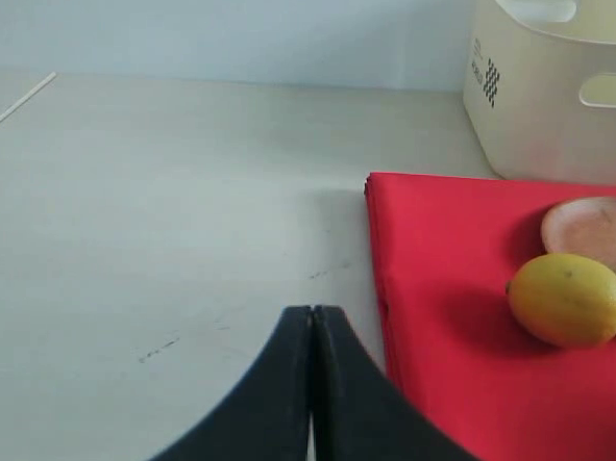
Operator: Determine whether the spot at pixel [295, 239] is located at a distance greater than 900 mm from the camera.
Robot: no
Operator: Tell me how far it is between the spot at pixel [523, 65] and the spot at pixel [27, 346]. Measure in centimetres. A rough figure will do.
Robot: ~42 cm
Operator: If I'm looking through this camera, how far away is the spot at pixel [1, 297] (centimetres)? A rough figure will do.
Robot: ~37 cm
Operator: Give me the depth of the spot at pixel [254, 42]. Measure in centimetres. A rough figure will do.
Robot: ~63 cm
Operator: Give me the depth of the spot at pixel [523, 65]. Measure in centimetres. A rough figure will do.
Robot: ~41 cm
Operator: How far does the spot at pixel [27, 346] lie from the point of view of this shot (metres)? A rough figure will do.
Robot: ~0.33 m
